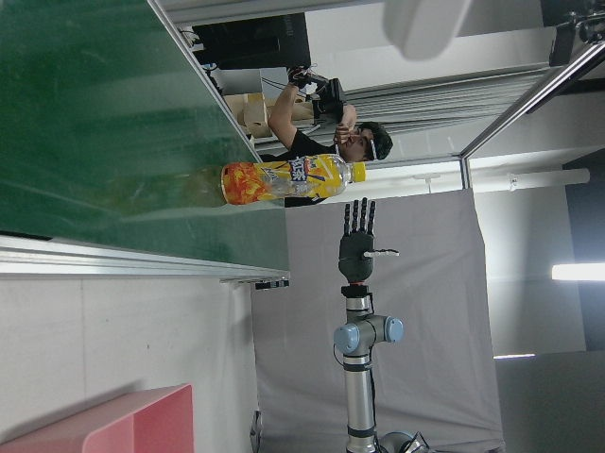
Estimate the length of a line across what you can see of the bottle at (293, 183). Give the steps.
Real size ≈ 5.9 cm
Endpoints: (292, 161), (295, 196)
Size in the image = √((295 - 292)² + (196 - 161)²) = 35 px
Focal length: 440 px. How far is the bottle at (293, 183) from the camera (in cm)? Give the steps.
Depth = focal length × real size / size in the image = 440 × 5.9 / 35 = 74.2 cm
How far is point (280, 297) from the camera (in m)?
1.761
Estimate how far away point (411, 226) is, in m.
1.752
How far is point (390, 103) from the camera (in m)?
2.861
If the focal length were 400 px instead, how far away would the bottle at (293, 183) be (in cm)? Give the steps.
Depth = focal length × real size / size in the image = 400 × 5.9 / 35 = 67.4 cm
